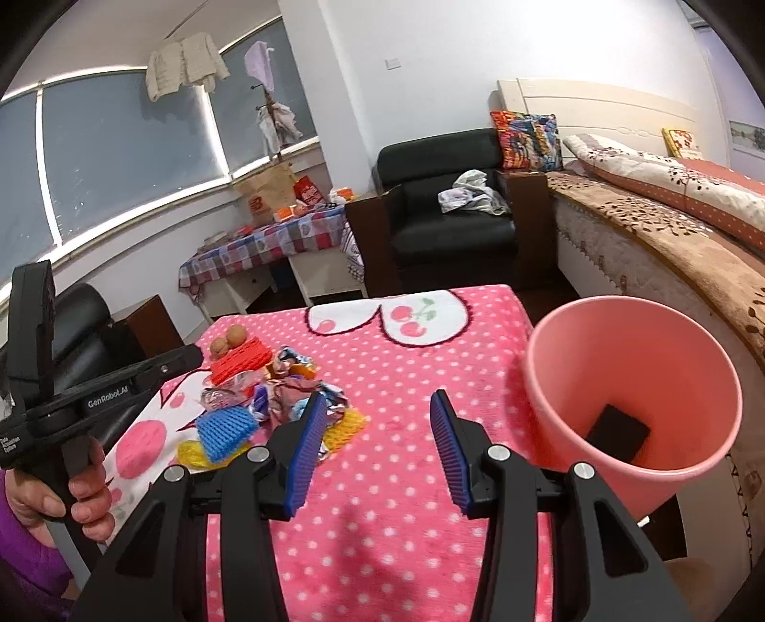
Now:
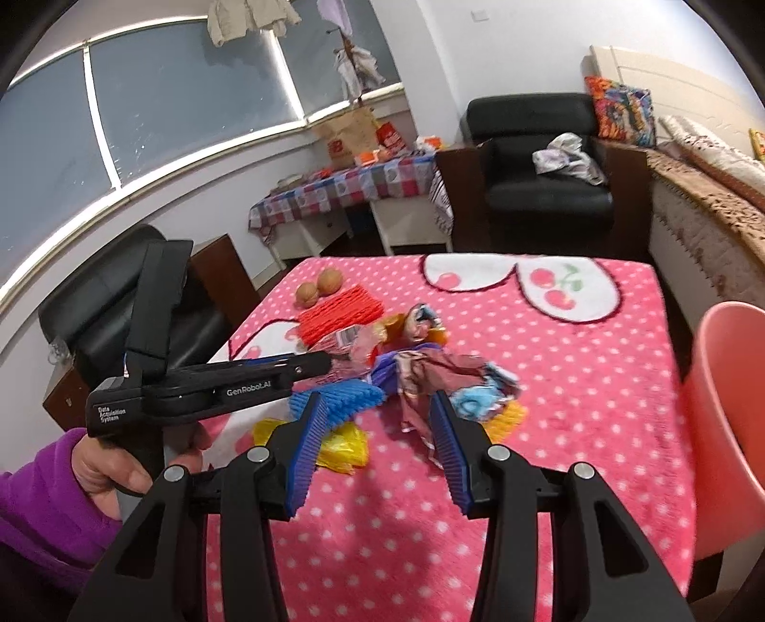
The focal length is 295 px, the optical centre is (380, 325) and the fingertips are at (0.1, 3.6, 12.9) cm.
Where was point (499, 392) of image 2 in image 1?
[331, 402]
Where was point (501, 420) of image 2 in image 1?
[343, 425]
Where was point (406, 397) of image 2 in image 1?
[274, 413]
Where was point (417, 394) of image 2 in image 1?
[280, 410]
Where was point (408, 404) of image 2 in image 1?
[275, 418]
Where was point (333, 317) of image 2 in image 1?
[234, 364]
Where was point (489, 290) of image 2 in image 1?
[356, 329]
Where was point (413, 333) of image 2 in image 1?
[276, 368]
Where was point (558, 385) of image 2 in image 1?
[398, 397]
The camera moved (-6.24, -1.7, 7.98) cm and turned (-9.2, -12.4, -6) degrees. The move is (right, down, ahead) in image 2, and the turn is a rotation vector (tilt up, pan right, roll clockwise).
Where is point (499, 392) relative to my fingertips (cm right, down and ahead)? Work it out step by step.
Same point in image 1: (331, 402)
Lens distortion: too large to triangulate
Depth by eye: about 15.2 cm
Right of the camera: about 6.6 cm
Down from the camera: about 3.7 cm
Offset = (right, down, depth) - fingertips = (6.6, 3.7, 15.2) - (0.1, 3.6, 12.9) = (6.5, 0.1, 2.3) cm
Would closing now pinch that exact spot? no
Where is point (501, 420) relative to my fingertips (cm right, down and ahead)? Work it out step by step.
Same point in image 1: (343, 425)
Lens distortion: too large to triangulate
Depth by eye: about 17.6 cm
Right of the camera: about 8.0 cm
Down from the camera: about 6.3 cm
Offset = (right, down, depth) - fingertips = (8.0, 6.3, 17.6) - (0.1, 3.6, 12.9) = (7.9, 2.7, 4.7) cm
Would closing now pinch that exact spot? no
